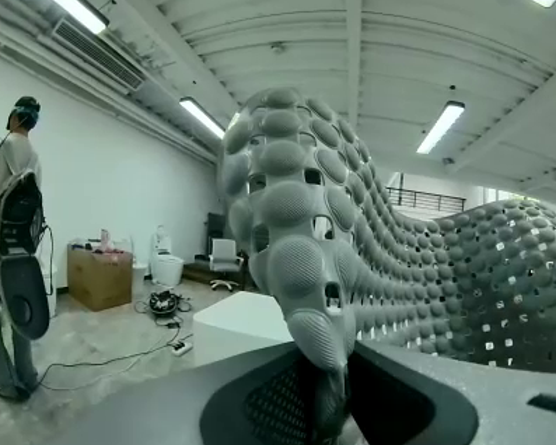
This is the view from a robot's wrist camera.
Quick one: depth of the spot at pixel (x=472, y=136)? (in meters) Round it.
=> 2.1
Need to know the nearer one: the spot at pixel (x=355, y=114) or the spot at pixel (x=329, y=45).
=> spot at pixel (x=329, y=45)
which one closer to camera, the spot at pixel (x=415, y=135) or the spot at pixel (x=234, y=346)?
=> spot at pixel (x=234, y=346)
